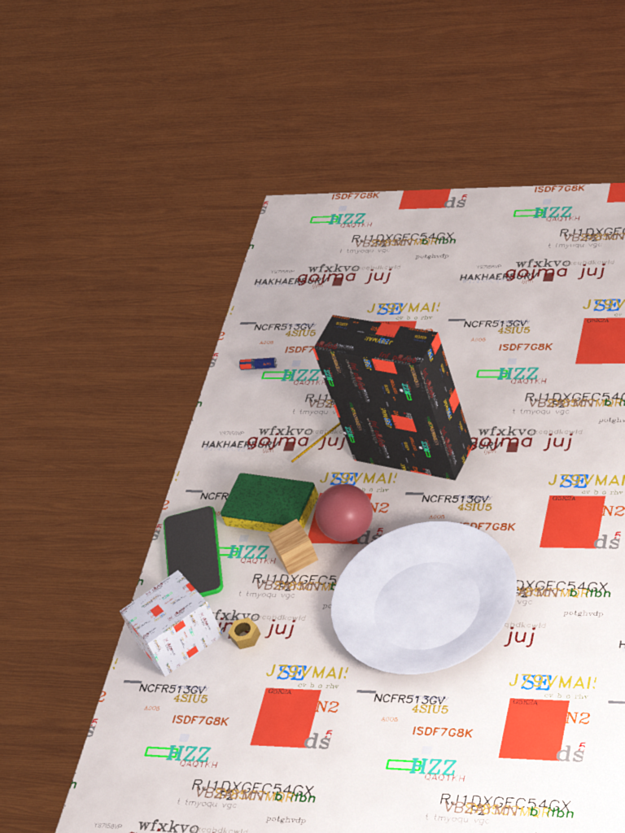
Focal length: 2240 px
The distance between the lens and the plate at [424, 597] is 2.70 m.
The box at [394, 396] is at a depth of 2.73 m.
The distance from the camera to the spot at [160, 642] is 2.69 m.
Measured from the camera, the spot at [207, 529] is 2.85 m away.
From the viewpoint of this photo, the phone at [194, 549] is 2.84 m away.
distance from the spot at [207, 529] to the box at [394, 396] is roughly 0.31 m
